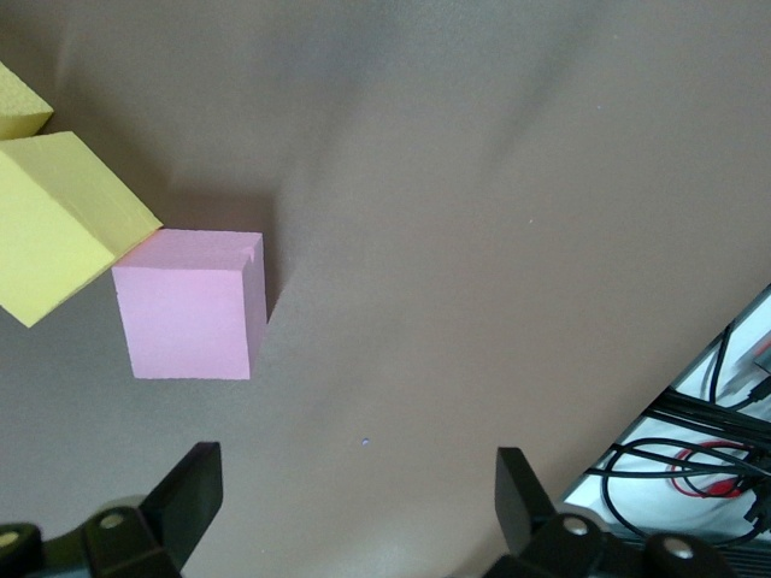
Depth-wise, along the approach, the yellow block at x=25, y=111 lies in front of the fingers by 6.6cm.
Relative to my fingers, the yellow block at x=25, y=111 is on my left.
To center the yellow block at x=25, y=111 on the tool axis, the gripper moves 16.0cm left and 14.3cm up.
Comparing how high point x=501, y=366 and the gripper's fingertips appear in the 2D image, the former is higher.
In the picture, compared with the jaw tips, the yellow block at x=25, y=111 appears higher.
